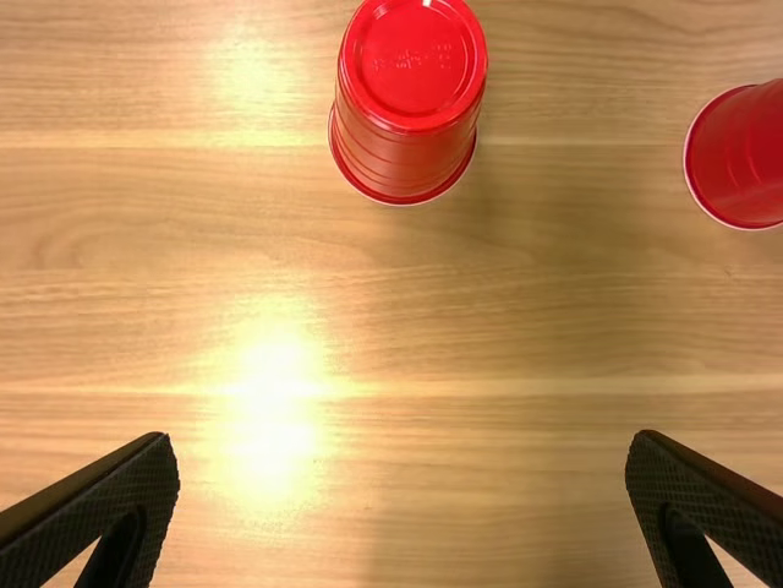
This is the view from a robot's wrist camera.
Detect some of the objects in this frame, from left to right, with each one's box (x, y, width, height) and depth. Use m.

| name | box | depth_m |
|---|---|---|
| red plastic cup | [329, 0, 159, 205] | 0.196 |
| red plastic cup | [684, 80, 99, 150] | 0.281 |

